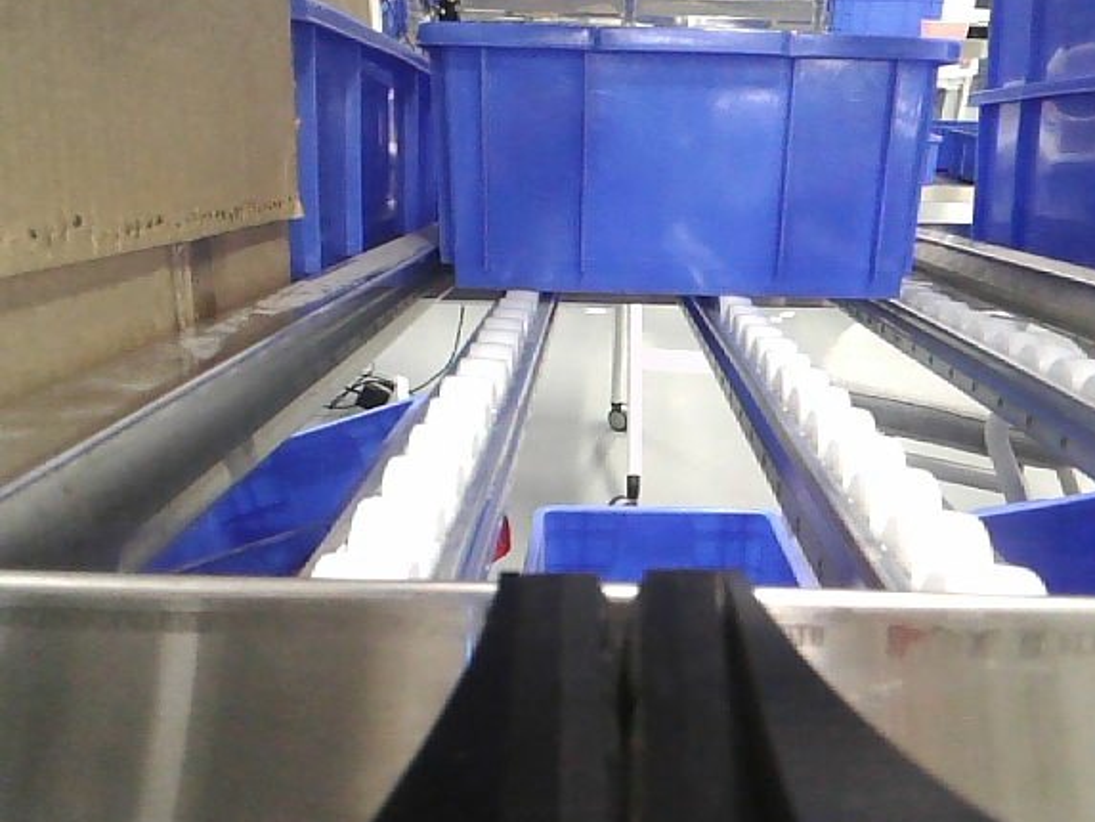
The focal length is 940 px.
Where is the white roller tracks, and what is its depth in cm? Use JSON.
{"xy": [450, 455], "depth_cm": 33.6}
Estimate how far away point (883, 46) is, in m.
0.609
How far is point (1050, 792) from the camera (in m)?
0.176
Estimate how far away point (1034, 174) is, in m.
0.855
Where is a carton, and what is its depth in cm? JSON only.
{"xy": [134, 123], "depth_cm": 36.1}
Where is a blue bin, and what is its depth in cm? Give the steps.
Location: (688, 151)
Endpoints: (439, 154), (924, 171)
Apparent size = sqrt((924 - 439)^2 + (171 - 154)^2) = 485 px
True size ≈ 33.9 cm
Distance = focal length * true size / apparent size = 940 * 33.9 / 485 = 65.7 cm
